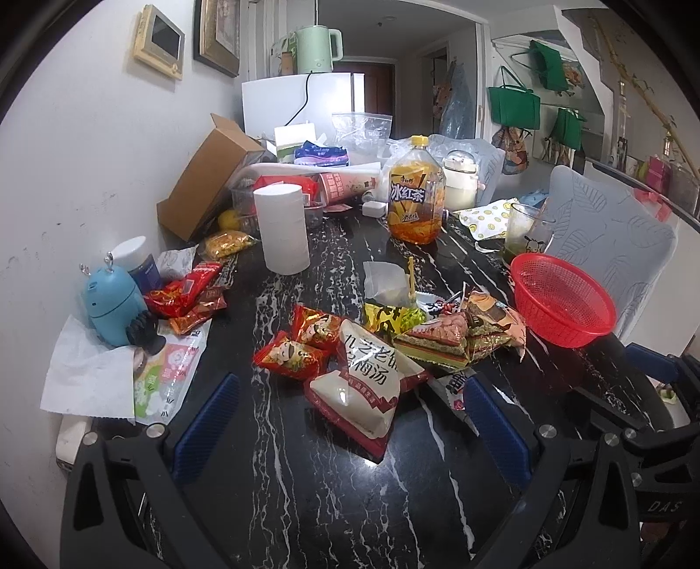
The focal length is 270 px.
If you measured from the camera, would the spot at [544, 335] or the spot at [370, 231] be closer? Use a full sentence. Of the spot at [544, 335] and the spot at [370, 231], nearest the camera position is the spot at [544, 335].
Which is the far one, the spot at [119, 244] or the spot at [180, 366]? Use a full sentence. Out of the spot at [119, 244] and the spot at [180, 366], the one further from the camera is the spot at [119, 244].
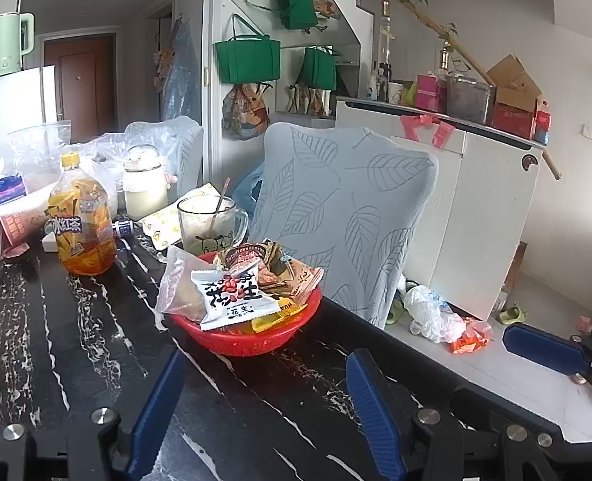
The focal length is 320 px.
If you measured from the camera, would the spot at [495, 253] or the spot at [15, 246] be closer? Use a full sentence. Of the spot at [495, 253] and the spot at [15, 246], nearest the camera position is the spot at [15, 246].
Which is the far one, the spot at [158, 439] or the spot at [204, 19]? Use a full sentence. Out of the spot at [158, 439] and the spot at [204, 19], the one further from the camera is the spot at [204, 19].
